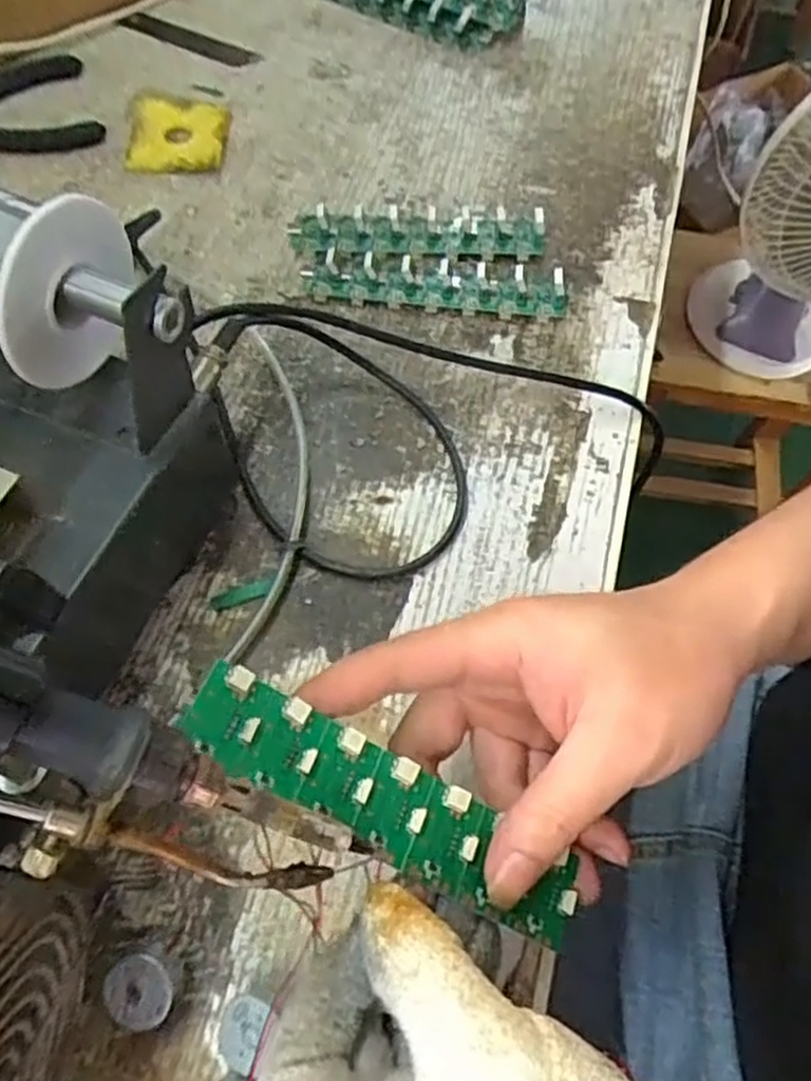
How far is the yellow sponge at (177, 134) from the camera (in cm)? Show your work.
Opposite edges: (129, 134), (228, 133)
Real size ≈ 5.9 cm
Size in pixels = √((228 − 129)² + (134 − 133)²) = 99 px
Focal length ≈ 790 px
Depth = focal length × real size ÷ size in pixels = 790 × 5.9 ÷ 99 = 47.1 cm
